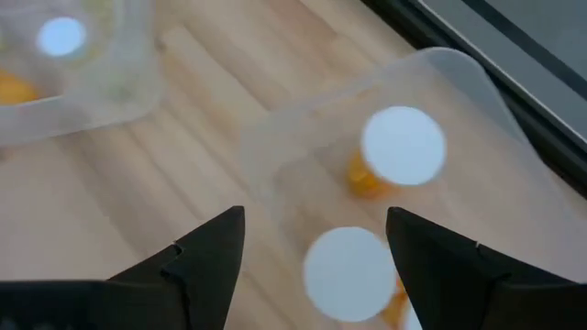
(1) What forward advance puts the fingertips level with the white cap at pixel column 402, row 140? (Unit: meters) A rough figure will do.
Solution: I'd say 0.06 m.
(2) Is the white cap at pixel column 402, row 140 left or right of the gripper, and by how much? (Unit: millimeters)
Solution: Looks like 49 mm to the right.
